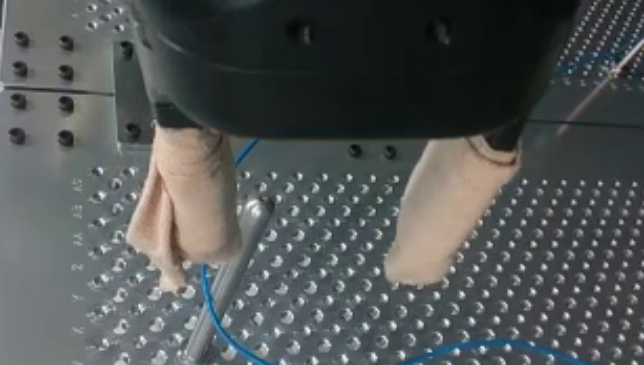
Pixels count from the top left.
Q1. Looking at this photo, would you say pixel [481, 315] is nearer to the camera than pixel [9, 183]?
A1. no

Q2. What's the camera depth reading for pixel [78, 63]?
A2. 45.9 cm

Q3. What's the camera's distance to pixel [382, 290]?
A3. 43.0 cm

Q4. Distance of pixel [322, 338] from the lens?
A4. 39.4 cm

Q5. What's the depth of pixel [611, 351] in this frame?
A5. 46.6 cm

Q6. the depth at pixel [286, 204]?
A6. 44.5 cm

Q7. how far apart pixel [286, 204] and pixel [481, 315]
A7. 15.5 cm

